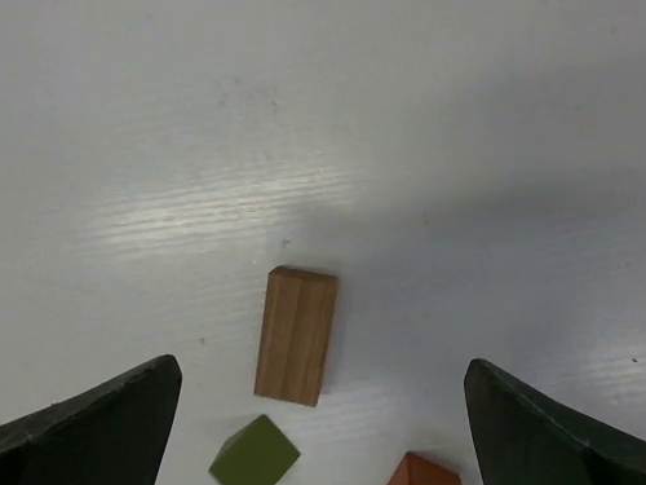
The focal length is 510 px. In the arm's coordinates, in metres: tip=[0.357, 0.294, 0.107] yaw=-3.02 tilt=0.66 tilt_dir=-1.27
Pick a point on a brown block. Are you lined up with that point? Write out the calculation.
Brown block: pixel (300, 296)
Spot straight below the gripper: (354, 304)
Gap right in the image ≈ -0.021 m
Gap up in the image ≈ 0.007 m
Image right, in the arm's axes = (cos(yaw), sin(yaw)) = (cos(-3.02), sin(-3.02)) = (-0.993, -0.121)
Image up, in the arm's axes = (-sin(yaw), cos(yaw)) = (0.121, -0.993)
Move = gap right · image right + gap up · image up = -0.021 · (-0.993, -0.121) + 0.007 · (0.121, -0.993) = (0.022, -0.004) m
New position = tip + move = (0.357, 0.294) + (0.022, -0.004) = (0.379, 0.290) m
Distance to move = √(0.022² + (-0.004)²) = 0.022 m
Lined up (within 0.02 m)? 0.022 ≥ 0.02, so no
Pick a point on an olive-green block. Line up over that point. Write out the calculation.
Olive-green block: pixel (255, 458)
Spot straight below the gripper: (354, 304)
Gap right in the image ≈ -0.045 m
Gap up in the image ≈ -0.075 m
Image right, in the arm's axes = (cos(yaw), sin(yaw)) = (cos(-3.02), sin(-3.02)) = (-0.993, -0.121)
Image up, in the arm's axes = (-sin(yaw), cos(yaw)) = (0.121, -0.993)
Move = gap right · image right + gap up · image up = -0.045 · (-0.993, -0.121) + (-0.075) · (0.121, -0.993) = (0.036, 0.080) m
New position = tip + move = (0.357, 0.294) + (0.036, 0.080) = (0.393, 0.374) m
Distance to move = √(0.036² + 0.080²) = 0.088 m
Lined up to begin with (within 0.02 m)? 0.088 ≥ 0.02, so no
